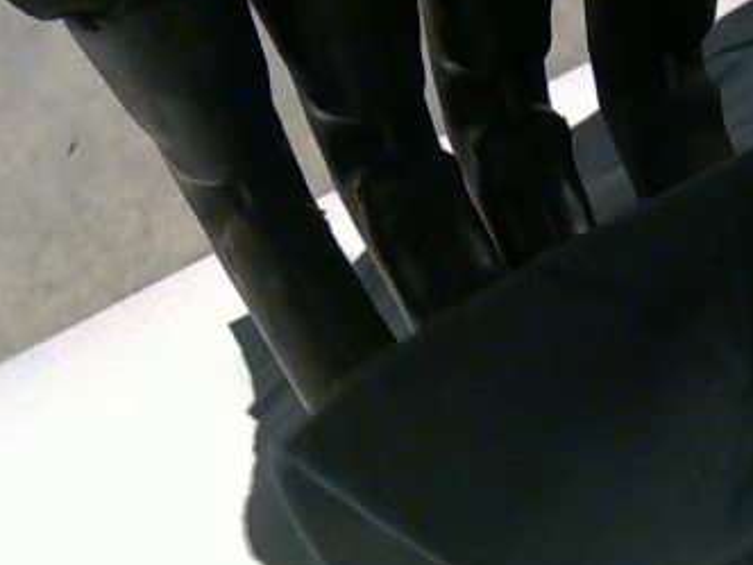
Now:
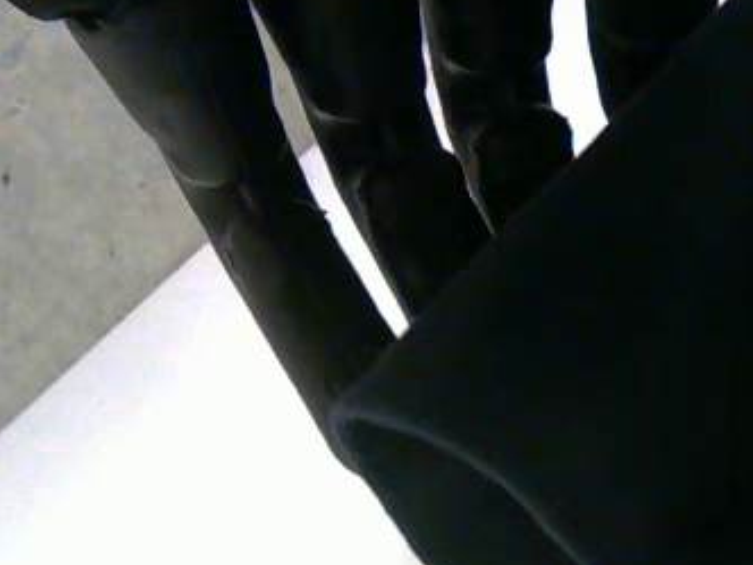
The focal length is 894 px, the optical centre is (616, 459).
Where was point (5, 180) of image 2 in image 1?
[71, 149]
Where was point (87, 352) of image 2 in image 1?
[99, 312]
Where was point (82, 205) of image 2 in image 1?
[132, 184]
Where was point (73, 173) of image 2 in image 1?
[132, 156]
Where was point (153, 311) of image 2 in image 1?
[167, 290]
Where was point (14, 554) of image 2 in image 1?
out of view
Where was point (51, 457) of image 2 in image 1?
[36, 394]
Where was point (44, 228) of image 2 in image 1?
[93, 195]
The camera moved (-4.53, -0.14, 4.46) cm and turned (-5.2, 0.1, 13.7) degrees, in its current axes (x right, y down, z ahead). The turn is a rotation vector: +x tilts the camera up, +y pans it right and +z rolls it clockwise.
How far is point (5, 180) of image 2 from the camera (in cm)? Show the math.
In image 1: (71, 149)
Lens distortion: too large to triangulate
Depth by eye: about 51.6 cm
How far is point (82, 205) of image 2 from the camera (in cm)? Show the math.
In image 1: (132, 184)
Lens distortion: small
Corrected for the turn = (132, 184) rotated by (5.2, -0.1, -13.7) degrees = (54, 221)
Shift in x = 54 - 82 = -28 px
Pixels from centre = 54 - 616 = -562 px
Depth = (focal length * move right - pixels from centre * move ahead) / shift = (894 * (-4.53) - (-562) * 4.46) / (-28) = (-4049.82 - (-2506.52)) / (-28) = -1543.3 / (-28) = 55.1 cm
